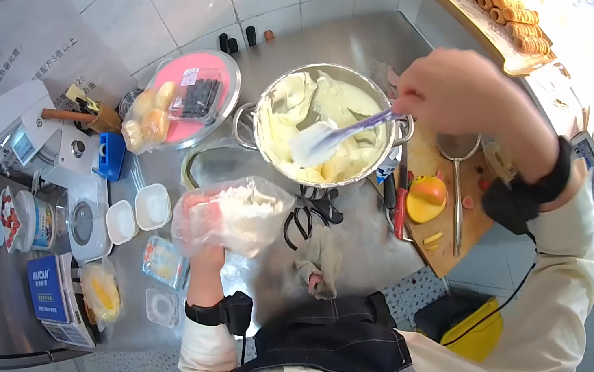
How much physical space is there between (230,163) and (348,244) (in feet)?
1.168

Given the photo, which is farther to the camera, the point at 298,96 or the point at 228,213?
the point at 298,96

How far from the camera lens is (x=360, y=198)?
0.574 m

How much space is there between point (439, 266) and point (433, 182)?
201 mm

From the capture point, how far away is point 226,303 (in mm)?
312

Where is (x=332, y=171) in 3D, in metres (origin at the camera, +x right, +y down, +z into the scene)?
(0.072, -0.030, 0.500)

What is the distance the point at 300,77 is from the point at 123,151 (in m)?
0.595

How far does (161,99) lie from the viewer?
1.503 ft

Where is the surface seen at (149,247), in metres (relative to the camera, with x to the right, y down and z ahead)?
(-0.374, 0.160, 0.540)

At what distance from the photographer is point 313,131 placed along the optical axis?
32.6cm

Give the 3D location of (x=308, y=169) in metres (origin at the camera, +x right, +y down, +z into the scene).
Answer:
(0.023, -0.033, 0.494)

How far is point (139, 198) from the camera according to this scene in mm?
561

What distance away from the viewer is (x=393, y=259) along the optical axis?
0.534 meters

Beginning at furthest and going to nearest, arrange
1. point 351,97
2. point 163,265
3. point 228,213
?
1. point 163,265
2. point 351,97
3. point 228,213

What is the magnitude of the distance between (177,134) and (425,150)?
60.2cm

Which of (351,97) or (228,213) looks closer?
(228,213)

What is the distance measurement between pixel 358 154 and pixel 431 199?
7.87 inches

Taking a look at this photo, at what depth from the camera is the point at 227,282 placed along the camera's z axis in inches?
21.54

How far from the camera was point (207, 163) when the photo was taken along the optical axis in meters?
0.616

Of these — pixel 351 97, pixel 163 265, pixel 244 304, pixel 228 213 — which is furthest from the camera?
pixel 163 265

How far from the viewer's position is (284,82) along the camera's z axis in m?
0.429

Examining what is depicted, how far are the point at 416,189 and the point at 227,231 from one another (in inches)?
16.87
